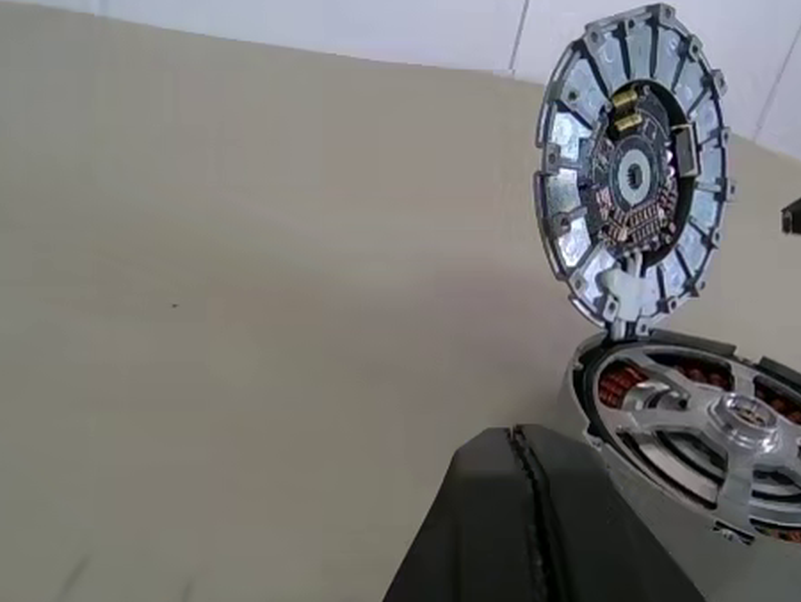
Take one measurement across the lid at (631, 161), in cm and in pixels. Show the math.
Real size ~ 8.3 cm
Edge pixels: (617, 15), (647, 327)
Apparent size = sqrt((647 - 617)**2 + (327 - 15)**2) = 313 px
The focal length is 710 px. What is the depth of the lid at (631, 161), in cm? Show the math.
Depth = focal length * real size / apparent size = 710 * 8.3 / 313 = 18.8 cm
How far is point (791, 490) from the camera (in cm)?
16.6
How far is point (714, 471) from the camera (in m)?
0.17
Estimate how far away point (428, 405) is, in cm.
21.2
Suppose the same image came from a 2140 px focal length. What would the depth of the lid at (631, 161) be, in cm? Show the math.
Depth = focal length * real size / apparent size = 2140 * 8.3 / 313 = 56.7 cm
